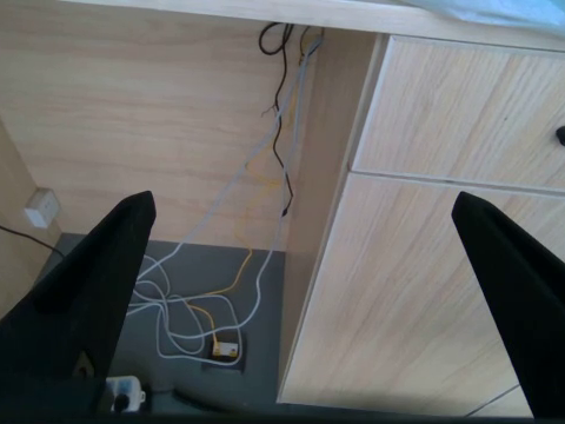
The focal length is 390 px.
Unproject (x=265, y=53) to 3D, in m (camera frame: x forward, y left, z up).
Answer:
(0.774, 0.033, 0.311)

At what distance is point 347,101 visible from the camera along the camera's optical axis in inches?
15.81

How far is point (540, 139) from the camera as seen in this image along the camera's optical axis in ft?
1.102

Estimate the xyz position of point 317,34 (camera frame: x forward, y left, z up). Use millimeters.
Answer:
(742, -66, 334)

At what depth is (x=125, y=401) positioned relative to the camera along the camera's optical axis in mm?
894

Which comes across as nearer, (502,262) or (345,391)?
(502,262)

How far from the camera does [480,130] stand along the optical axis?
0.332m

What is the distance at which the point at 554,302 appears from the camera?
0.281ft

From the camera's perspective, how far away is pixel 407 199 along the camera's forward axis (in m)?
0.380

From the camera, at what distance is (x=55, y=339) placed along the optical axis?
76 mm

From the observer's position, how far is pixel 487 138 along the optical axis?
33.7 cm

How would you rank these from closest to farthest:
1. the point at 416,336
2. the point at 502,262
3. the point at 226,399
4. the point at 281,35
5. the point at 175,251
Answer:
the point at 502,262 < the point at 416,336 < the point at 281,35 < the point at 226,399 < the point at 175,251

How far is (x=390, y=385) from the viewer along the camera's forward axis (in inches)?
31.56

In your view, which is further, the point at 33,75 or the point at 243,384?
the point at 243,384

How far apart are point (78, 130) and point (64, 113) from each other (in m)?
0.048

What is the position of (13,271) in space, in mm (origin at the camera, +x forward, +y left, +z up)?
(1020, 713, -158)

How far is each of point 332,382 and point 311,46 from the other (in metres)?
0.676

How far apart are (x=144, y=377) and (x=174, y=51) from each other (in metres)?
0.796

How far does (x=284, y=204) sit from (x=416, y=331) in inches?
22.48

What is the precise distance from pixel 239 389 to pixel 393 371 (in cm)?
44.2

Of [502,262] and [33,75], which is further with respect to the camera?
[33,75]

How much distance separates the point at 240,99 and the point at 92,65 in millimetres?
311

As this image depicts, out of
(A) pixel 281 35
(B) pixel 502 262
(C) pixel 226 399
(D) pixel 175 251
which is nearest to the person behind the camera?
(B) pixel 502 262
